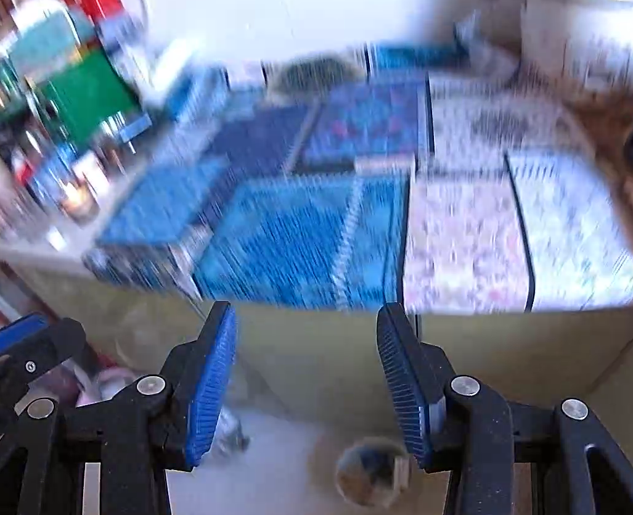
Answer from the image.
Operator: how far is the white rice cooker at (x=587, y=21) from the surface at (x=134, y=393) in real life
Measure in cm.
Robot: Somewhere around 63.1 centimetres.
Operator: How far from the camera would you say the white rice cooker at (x=587, y=21) is (cm)?
Robot: Estimated at 35.9 centimetres.
Operator: Tell me how far into the scene the surface at (x=306, y=16) sits, measured from the camera. Measure in cm.
Robot: I'd estimate 69.2 centimetres.
Operator: How far is it from the surface at (x=260, y=15) over to the surface at (x=299, y=334) (cm)?
Robot: Approximately 67.1 centimetres.
Operator: Let me know the depth of the surface at (x=134, y=393). Measure in cm.
Robot: The depth is 7.6 centimetres.
